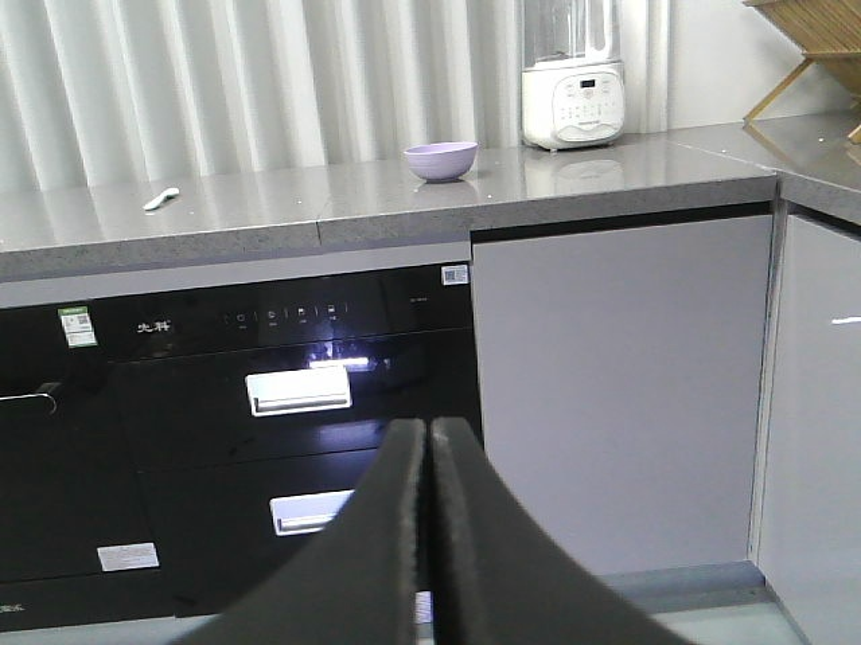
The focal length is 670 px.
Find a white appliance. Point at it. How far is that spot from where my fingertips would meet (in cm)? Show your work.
Where the fingertips would meet: at (431, 468), depth ~ 12.0 cm
White appliance: at (572, 88), depth ~ 135.9 cm
Ahead = object depth - fingertip depth = 135.9 - 12.0 = 123.9 cm
Right of the fingertips ~ 28.6 cm
Down from the fingertips ~ -46.3 cm
Straight-line distance = sqrt(ahead**2 + right**2 + down**2) = sqrt(123.9**2 + 28.6**2 + (-46.3)**2) = 135.3 cm
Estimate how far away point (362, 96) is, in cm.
155.4
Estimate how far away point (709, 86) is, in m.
1.575
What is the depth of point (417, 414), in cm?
113.4
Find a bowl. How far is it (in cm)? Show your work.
Position in the image: (435, 161)
Opposite edges: (408, 163), (473, 160)
Span in pixels = sqrt((473 - 408)**2 + (163 - 160)**2) = 65 px
Actual span ~ 11.5 cm
Distance = focal length * actual span / span in pixels = 670 * 11.5 / 65 = 118.5 cm
